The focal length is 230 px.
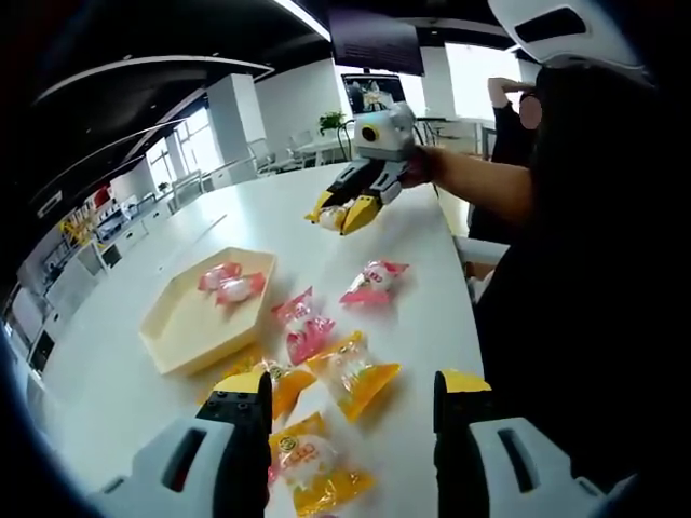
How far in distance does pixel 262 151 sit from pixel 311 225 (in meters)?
3.52

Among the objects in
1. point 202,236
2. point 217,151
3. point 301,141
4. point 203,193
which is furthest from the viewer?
point 217,151

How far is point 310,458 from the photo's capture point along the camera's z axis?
0.10m

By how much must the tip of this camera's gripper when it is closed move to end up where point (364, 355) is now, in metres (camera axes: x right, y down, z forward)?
(0.011, 0.015, 0.031)

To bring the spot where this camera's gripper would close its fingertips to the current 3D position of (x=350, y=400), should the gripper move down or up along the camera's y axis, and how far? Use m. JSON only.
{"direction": "down", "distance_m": 0.039}

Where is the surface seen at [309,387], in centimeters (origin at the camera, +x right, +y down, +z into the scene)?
(-3.4, 9.7, 15.9)

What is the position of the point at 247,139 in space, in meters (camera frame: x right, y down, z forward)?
(-1.851, -2.186, 3.280)

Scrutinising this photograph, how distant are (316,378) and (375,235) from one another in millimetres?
224

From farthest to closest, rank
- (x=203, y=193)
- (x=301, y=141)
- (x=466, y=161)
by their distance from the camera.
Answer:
(x=301, y=141) → (x=203, y=193) → (x=466, y=161)

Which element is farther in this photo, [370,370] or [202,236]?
[202,236]

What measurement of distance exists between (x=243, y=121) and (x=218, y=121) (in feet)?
1.91

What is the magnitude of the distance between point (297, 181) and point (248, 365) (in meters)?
0.68

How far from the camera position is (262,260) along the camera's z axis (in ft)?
0.91

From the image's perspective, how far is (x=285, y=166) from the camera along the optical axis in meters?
3.01

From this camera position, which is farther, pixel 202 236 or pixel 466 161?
pixel 202 236

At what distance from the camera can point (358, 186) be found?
12.51 inches

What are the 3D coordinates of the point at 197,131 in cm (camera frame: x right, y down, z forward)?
(-357.1, -304.3, 365.1)

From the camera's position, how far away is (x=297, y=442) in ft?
0.35

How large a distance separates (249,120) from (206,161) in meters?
1.61

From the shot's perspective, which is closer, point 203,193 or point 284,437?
point 284,437

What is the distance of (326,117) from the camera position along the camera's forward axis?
2.46 metres

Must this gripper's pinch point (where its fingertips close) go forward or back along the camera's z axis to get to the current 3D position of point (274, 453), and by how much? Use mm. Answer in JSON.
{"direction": "back", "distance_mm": 25}

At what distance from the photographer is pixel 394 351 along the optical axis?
0.18m

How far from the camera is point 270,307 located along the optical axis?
0.794 feet

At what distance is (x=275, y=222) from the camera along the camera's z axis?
0.45m

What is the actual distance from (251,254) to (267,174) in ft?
10.88

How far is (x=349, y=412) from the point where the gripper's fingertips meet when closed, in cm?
4.5
